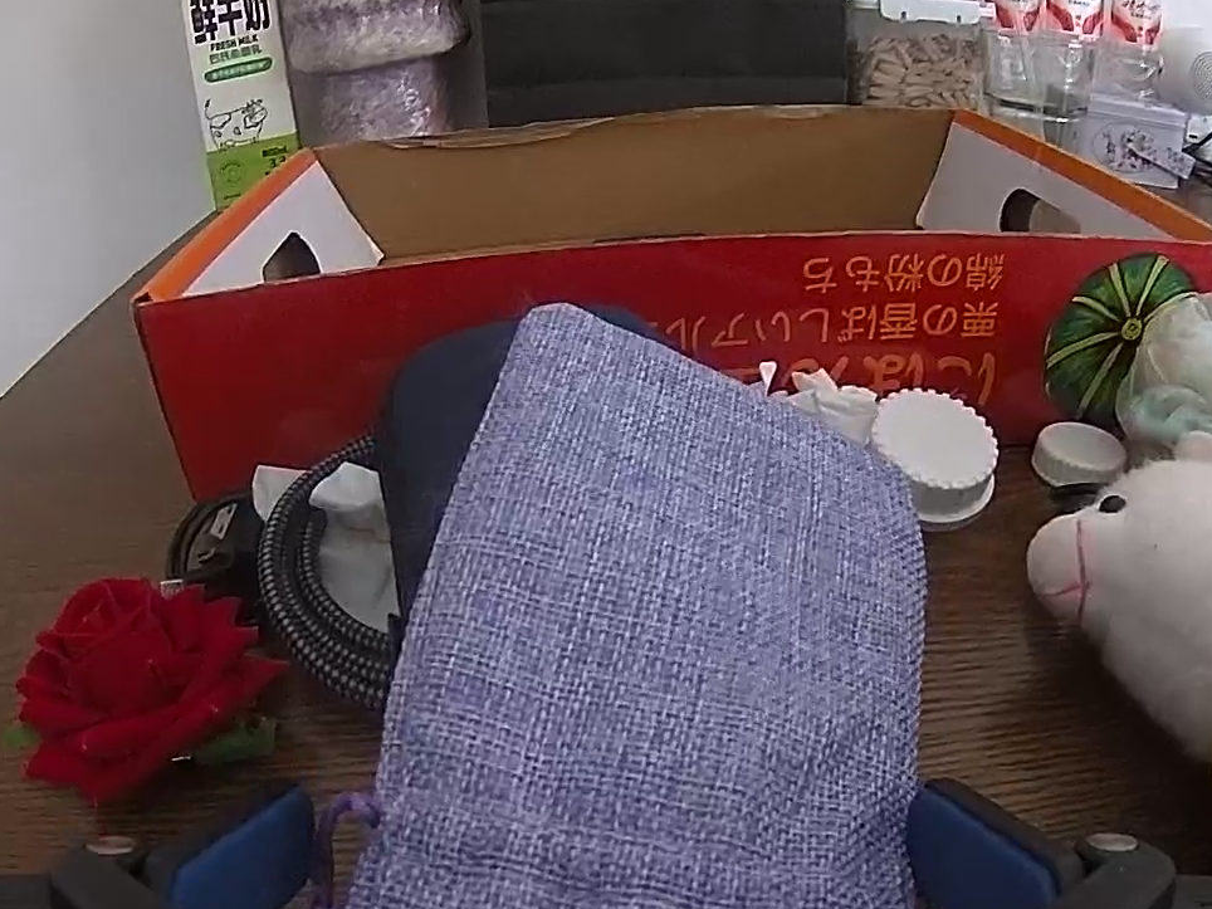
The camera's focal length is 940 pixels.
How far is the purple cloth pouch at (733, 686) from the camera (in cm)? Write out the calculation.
True size ≈ 8.9 cm
Edges: (399, 654), (921, 705)
Size in the image = sqrt((921 - 399)^2 + (705 - 654)^2) = 524 px
Depth = focal length * true size / size in the image = 940 * 8.9 / 524 = 16.0 cm
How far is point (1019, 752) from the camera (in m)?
0.179
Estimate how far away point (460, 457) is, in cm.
19.3
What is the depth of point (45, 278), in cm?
76.2
